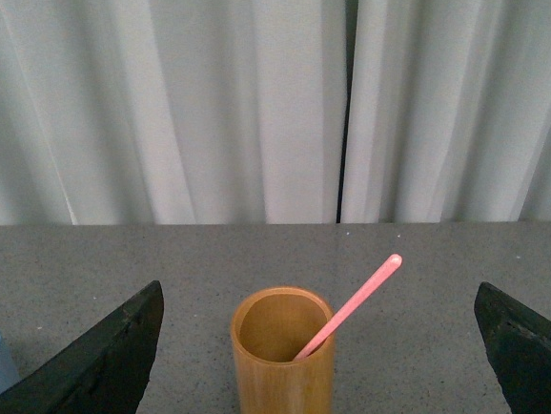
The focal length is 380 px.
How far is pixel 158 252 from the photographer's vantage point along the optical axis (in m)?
0.600

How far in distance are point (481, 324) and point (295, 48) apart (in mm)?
474

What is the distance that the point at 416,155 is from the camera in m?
0.608

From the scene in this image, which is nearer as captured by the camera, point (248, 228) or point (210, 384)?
point (210, 384)

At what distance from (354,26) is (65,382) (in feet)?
1.846

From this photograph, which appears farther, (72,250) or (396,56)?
(72,250)

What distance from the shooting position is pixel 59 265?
57.8 cm

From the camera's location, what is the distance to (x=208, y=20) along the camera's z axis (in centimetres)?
50.6

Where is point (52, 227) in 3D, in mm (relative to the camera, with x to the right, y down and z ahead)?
(-396, 36, 676)

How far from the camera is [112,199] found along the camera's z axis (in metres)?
0.662

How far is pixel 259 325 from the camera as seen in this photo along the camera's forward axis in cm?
32.0

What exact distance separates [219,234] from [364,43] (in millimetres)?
367

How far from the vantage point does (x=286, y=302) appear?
31.9 centimetres

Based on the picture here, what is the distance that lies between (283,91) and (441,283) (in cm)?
34.8

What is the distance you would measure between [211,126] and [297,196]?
18.1 centimetres

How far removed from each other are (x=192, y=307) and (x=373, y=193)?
34.1 centimetres

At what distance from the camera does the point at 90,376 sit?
6.8cm

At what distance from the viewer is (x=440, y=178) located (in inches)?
23.89

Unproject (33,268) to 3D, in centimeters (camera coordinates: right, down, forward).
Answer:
(-36.4, 9.3, 57.3)

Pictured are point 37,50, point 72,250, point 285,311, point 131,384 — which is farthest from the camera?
point 72,250

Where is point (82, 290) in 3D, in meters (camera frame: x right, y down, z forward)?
(-0.267, 0.116, 0.526)

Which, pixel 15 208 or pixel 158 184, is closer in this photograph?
pixel 158 184

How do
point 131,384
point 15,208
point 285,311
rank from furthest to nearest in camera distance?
point 15,208 > point 285,311 > point 131,384
